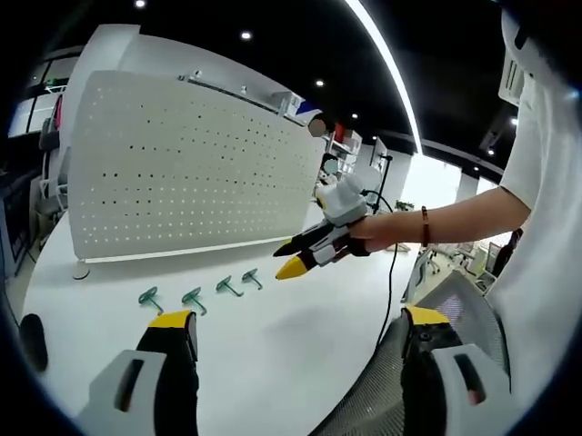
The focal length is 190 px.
(1) Looking from the camera, how much further away is the surface at (182, 274) than the surface at (325, 376)?
(A) 46.5 in (B) 5.0 in (C) 22.1 in (D) 10.5 in
Solution: (B) 5.0 in
(2) Looking from the camera, how much further away is the surface at (222, 211) than the surface at (316, 371)?
(A) 4.3 in (B) 9.3 in
Solution: (B) 9.3 in
(3) Looking from the camera, how much further away is the surface at (268, 134) than the surface at (324, 374)?
(A) 28.8 in (B) 9.9 in (C) 14.1 in (D) 20.1 in
Solution: (B) 9.9 in
(4) What distance separates the surface at (394, 231) from the camera?
(A) 7.8 in (B) 11.0 in (C) 15.4 in (D) 5.5 in
Solution: (B) 11.0 in
(5) What distance is there between the surface at (316, 371) and the surface at (394, 231)?
(A) 9.6 in (B) 36.2 in (C) 18.6 in (D) 4.9 in
Solution: (A) 9.6 in
